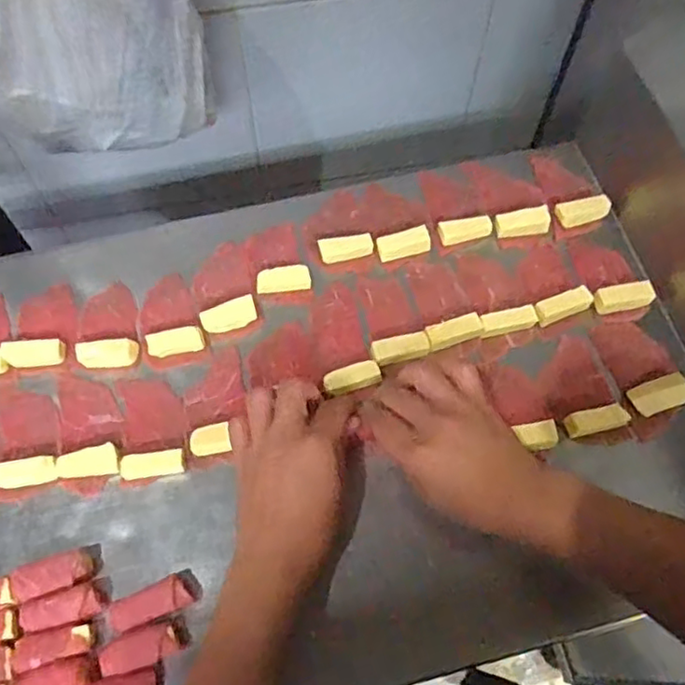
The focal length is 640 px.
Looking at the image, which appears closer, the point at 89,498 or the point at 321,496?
the point at 321,496

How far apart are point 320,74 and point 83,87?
0.36 m

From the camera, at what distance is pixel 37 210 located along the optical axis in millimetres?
798

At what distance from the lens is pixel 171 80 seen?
599 millimetres

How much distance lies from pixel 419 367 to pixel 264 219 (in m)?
0.22

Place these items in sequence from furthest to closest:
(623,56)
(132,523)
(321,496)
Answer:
1. (623,56)
2. (132,523)
3. (321,496)

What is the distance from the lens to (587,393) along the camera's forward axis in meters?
0.54

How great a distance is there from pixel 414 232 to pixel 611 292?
18.1cm

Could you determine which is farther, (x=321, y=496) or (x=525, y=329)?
(x=525, y=329)

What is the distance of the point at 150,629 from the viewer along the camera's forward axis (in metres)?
0.44

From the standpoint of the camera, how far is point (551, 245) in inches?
23.55

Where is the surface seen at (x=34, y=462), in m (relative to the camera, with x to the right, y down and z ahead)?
(-0.241, 0.094, 0.505)

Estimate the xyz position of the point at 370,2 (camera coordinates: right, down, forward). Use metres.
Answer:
(0.035, -0.415, 0.786)

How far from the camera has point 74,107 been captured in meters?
0.60

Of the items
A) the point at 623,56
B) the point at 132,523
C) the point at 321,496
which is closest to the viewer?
the point at 321,496

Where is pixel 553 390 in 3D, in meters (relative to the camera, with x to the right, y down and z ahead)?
(0.178, 0.040, 0.542)

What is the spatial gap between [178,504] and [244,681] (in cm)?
16.6

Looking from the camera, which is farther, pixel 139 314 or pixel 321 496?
pixel 139 314

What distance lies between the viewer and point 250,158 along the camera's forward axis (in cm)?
88.7

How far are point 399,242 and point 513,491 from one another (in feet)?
0.86

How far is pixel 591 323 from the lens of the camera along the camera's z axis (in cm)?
56.9

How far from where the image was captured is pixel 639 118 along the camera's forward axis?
0.56 metres

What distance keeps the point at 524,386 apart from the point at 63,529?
38.5cm
